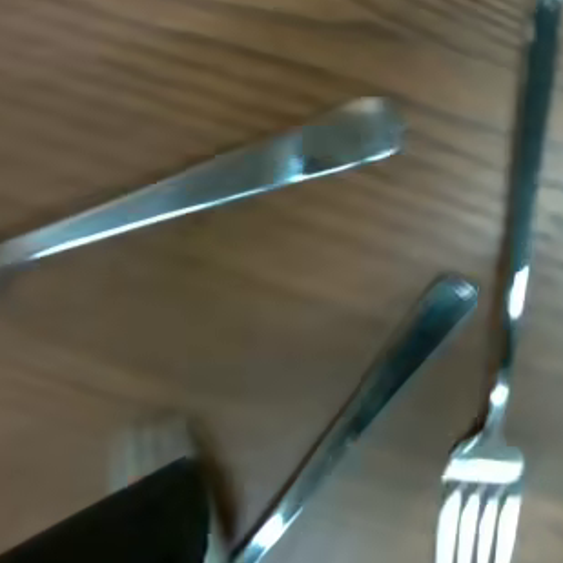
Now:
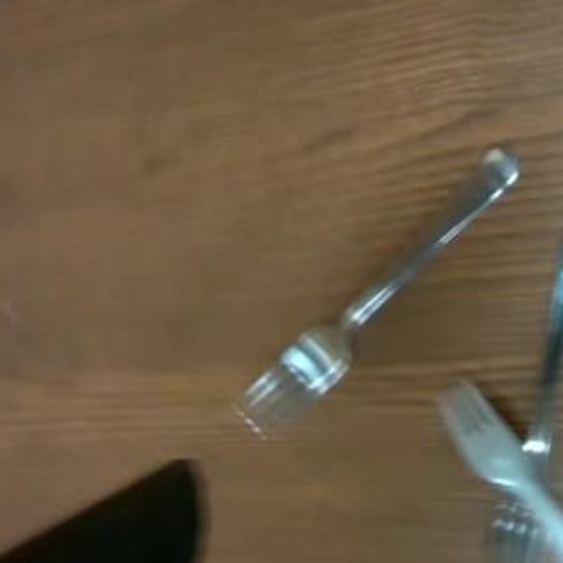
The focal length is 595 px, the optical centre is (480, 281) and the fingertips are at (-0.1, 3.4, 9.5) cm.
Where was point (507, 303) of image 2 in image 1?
[296, 330]
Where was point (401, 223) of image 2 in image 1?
[174, 135]
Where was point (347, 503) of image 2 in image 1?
out of view
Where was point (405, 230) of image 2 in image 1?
[175, 150]
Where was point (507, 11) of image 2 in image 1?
out of view
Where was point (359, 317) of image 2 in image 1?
[34, 253]
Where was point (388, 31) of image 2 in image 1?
out of view
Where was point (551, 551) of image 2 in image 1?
out of view
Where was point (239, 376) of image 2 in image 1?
out of view
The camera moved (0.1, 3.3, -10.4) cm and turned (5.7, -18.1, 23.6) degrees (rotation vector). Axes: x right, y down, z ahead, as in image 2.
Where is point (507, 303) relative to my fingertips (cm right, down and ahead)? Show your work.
Match in image 1: (296, 330)
Lens distortion: small
With the camera's turn undone = (296, 330) rotated by (-5.7, 18.1, -23.6) degrees = (529, 417)
Parallax in y = 417 - 303 = 114 px
Pixels from centre = 417 - 281 = 136 px
Depth = (focal length · move down - pixels from centre · move ahead) / parallax = (595 · 3.3 - 136 · (-10.4)) / 114 = (1963.5 - (-1414.4)) / 114 = 3377.9 / 114 = 29.6 cm
Right of the camera = (x - centre x) · depth / focal length = (507 - 480) · 29.6 / 595 = 1.3 cm
Down from the camera = (y - centre y) · depth / focal length = (303 - 281) · 29.6 / 595 = 1.1 cm
From the fingertips = (right, down, depth) - fingertips = (1.3, 1.1, 29.6) - (-0.1, 3.4, 9.5) = (1.4, -2.3, 20.1) cm
Between the fingers? no
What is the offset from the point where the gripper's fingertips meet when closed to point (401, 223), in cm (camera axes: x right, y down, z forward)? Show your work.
Match in image 1: (174, 135)
Lens distortion: small
With the camera's turn undone = (174, 135) rotated by (-5.7, 18.1, -23.6) degrees = (365, 290)
Parallax in y = 290 - 223 = 67 px
Pixels from centre = 290 - 281 = 9 px
Depth = (focal length · move down - pixels from centre · move ahead) / parallax = (595 · 3.3 - 9 · (-10.4)) / 67 = (1963.5 - (-93.6)) / 67 = 2057.1 / 67 = 30.7 cm
Right of the camera = (x - centre x) · depth / focal length = (401 - 480) · 30.7 / 595 = -4.1 cm
Down from the camera = (y - centre y) · depth / focal length = (223 - 281) · 30.7 / 595 = -3.0 cm
From the fingertips = (right, down, depth) - fingertips = (-4.1, -3.0, 30.7) - (-0.1, 3.4, 9.5) = (-4.0, -6.4, 21.2) cm
Between the fingers? no
